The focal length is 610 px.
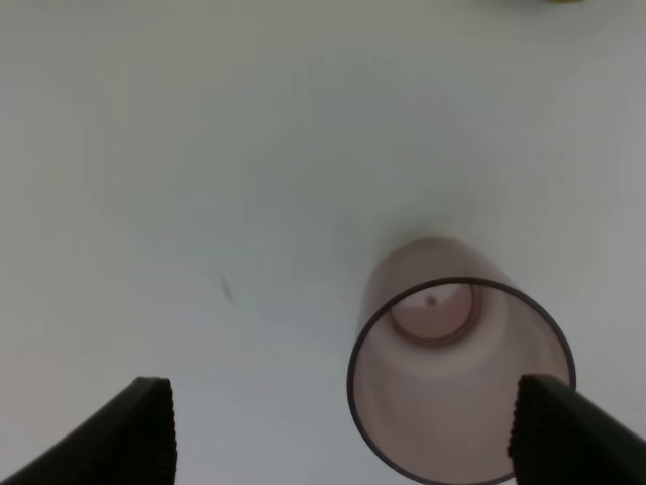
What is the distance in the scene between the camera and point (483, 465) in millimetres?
189

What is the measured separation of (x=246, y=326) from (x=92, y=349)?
75 millimetres

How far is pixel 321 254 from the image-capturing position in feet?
0.911

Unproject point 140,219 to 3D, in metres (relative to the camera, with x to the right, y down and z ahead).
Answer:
(-0.083, -0.009, 0.280)

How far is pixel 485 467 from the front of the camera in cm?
18.8

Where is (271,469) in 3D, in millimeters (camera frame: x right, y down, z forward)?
(-25, 110, 298)

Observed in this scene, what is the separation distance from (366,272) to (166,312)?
0.095 meters

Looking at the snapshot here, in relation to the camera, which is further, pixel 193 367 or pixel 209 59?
pixel 193 367

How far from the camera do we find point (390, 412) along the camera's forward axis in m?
0.215

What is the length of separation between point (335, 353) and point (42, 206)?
149mm

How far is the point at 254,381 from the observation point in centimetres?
29.1

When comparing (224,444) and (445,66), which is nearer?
(445,66)

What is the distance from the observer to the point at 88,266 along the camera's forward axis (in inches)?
11.25

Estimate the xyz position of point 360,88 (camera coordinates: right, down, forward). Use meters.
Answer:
(0.016, -0.065, 0.264)

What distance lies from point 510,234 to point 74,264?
0.650 feet

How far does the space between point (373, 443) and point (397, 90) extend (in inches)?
5.79

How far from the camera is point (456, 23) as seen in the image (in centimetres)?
25.7

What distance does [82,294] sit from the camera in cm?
28.8

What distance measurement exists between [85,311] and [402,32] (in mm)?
190

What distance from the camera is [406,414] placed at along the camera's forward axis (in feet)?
0.717
